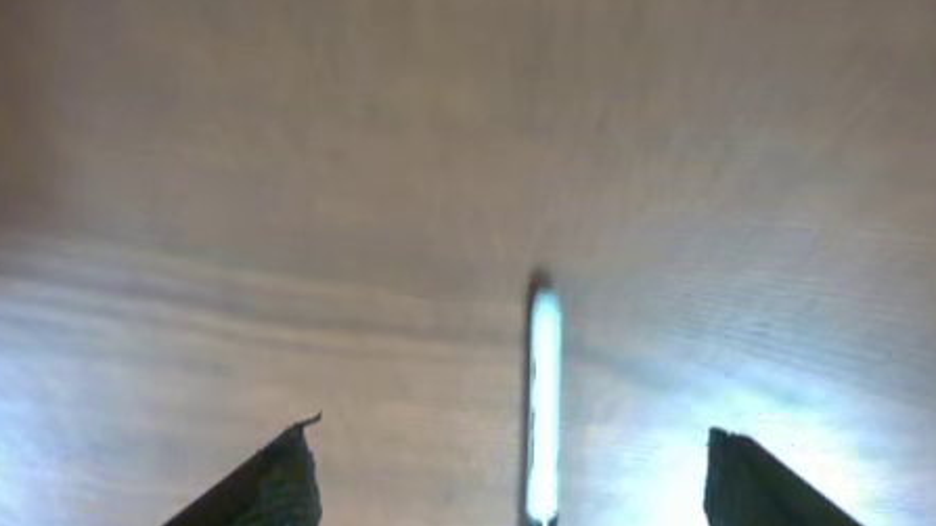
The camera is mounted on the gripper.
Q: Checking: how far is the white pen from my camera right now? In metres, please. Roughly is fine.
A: 0.24 m
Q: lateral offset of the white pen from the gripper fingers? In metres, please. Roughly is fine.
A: Right 0.01 m
